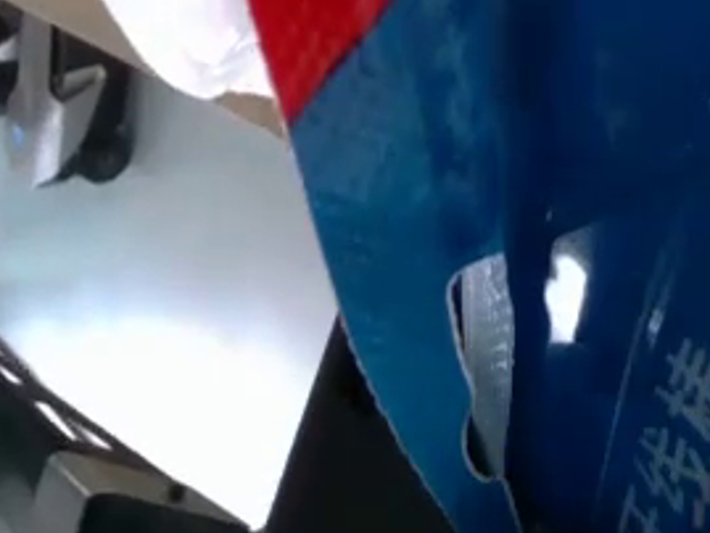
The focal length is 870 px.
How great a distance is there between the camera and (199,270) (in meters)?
1.987

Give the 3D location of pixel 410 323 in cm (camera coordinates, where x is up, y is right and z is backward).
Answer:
(-0.4, 0.4, -6.6)

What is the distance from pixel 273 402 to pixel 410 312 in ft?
5.950

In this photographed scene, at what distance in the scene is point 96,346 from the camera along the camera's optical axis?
2.374 metres

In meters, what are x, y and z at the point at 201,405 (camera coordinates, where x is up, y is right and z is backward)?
(-0.313, -0.345, -2.045)

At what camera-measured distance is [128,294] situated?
2.218 metres

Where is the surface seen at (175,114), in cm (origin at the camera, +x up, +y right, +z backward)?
(34.6, -40.2, -197.2)

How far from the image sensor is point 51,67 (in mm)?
1970

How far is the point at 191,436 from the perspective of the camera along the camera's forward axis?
2.089 meters

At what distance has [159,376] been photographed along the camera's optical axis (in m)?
2.161

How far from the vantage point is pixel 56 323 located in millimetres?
2523

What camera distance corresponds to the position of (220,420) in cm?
200.1

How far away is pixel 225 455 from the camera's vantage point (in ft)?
6.562
